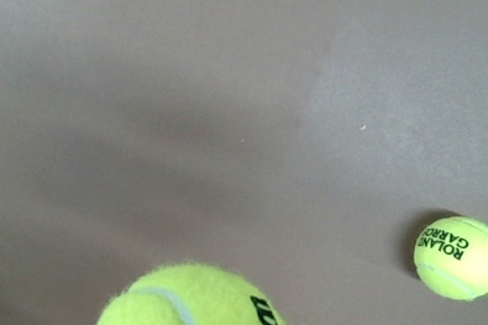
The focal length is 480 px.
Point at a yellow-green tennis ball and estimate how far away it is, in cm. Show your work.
Pixel: (458, 252)
Endpoints: (460, 216), (460, 299)
Size in the image = 299 - 216 = 83 px
Physical size ≈ 6.6 cm
Depth = focal length · physical size / size in the image = 480 · 6.6 / 83 = 38.2 cm
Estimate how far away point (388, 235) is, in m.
0.432
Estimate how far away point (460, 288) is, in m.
0.372
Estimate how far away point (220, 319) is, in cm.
13.1
